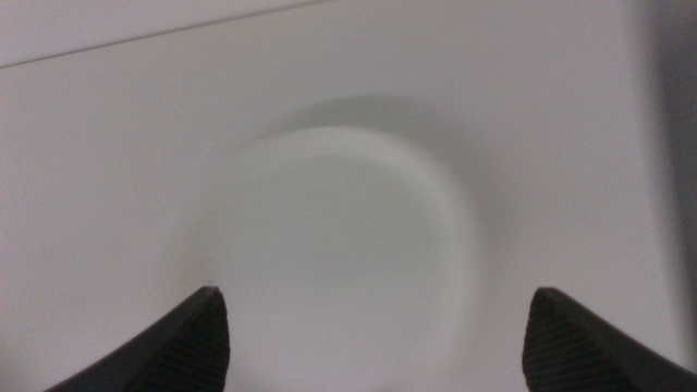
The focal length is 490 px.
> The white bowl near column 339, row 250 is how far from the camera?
12.1 inches
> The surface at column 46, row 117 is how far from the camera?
13.5 inches
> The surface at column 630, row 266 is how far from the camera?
11.3 inches
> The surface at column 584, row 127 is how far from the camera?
11.9 inches
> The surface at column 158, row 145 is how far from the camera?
13.1 inches
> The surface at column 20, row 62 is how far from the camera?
13.7 inches
